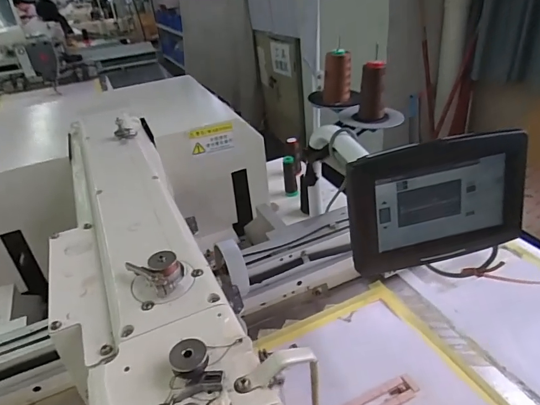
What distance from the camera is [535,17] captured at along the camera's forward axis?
1.515 meters

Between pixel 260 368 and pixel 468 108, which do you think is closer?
pixel 260 368

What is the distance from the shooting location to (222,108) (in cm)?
96.3

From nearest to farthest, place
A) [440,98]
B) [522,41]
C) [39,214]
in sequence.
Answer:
[39,214]
[522,41]
[440,98]

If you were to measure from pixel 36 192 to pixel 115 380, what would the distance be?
50.4 cm

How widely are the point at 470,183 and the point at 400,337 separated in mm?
257

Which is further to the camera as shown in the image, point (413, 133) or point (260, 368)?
point (413, 133)

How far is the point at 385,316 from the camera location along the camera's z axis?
2.038 ft

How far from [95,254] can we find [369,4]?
1720 millimetres

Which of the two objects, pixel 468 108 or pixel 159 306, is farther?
pixel 468 108

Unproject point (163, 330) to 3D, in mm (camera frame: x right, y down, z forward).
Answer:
(-80, 96, 304)

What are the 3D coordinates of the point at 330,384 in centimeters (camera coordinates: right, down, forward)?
(7.9, 23.8, 53.1)

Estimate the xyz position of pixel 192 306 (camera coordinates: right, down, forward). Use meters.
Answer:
(-0.062, 0.083, 0.325)

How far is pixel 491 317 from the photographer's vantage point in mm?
606

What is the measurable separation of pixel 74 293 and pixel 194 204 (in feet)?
1.627

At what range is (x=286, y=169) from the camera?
3.732 ft

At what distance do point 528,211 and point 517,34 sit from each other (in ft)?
2.288

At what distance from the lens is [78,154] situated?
2.145ft

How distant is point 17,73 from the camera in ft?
7.071

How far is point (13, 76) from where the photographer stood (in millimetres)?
2135

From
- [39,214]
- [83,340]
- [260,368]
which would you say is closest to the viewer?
[260,368]

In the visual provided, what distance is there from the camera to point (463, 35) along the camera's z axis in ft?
5.905

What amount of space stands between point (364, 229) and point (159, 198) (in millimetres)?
233
